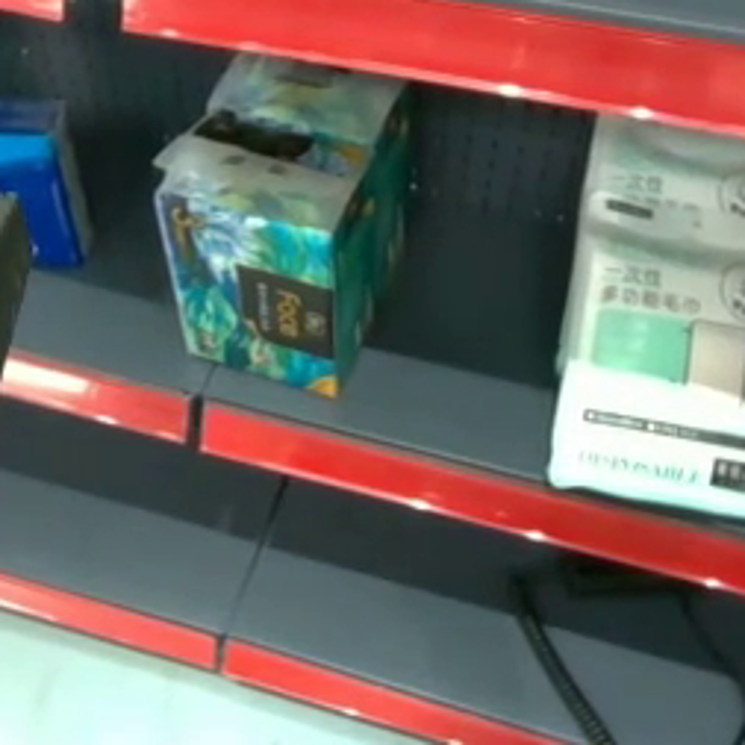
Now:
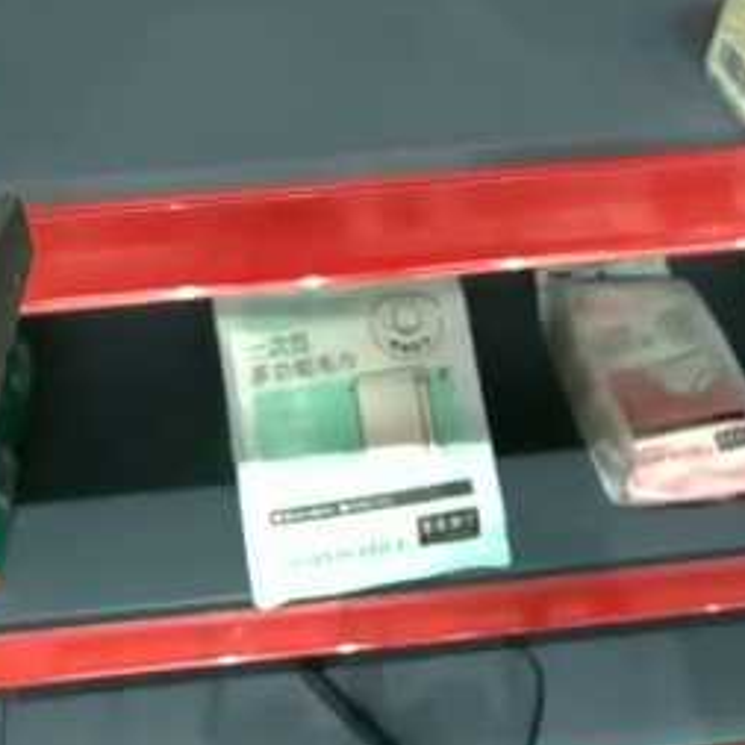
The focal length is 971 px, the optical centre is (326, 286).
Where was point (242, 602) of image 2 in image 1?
[538, 479]
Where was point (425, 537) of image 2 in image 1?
[717, 478]
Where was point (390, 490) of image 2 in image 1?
[697, 426]
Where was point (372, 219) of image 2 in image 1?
out of view
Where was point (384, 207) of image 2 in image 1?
out of view
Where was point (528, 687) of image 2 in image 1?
[735, 714]
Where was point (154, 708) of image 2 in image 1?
[385, 594]
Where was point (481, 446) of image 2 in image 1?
out of view
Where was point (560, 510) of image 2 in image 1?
out of view
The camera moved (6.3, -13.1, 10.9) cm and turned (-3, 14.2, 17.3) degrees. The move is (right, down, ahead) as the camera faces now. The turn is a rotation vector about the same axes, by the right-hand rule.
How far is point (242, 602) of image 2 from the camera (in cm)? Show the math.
In image 1: (538, 479)
Lens distortion: small
Without the rotation = (538, 479) rotated by (3, -14.2, -17.3) degrees = (335, 389)
Parallax in y = 389 - 602 = -213 px
Pixels from centre = 389 - 286 = 103 px
Depth = (focal length × move down - pixels from centre × move ahead) / parallax = (971 × (-13.1) - 103 × 10.9) / (-213) = (-12720.1 - 1122.7) / (-213) = -13842.8 / (-213) = 65.0 cm
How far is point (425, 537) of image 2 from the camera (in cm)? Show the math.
In image 1: (717, 478)
Lens distortion: small
Without the rotation = (717, 478) rotated by (3, -14.2, -17.3) degrees = (488, 334)
Parallax in y = 334 - 537 = -203 px
Pixels from centre = 334 - 286 = 48 px
Depth = (focal length × move down - pixels from centre × move ahead) / parallax = (971 × (-13.1) - 48 × 10.9) / (-203) = (-12720.1 - 523.2) / (-203) = -13243.3 / (-203) = 65.2 cm
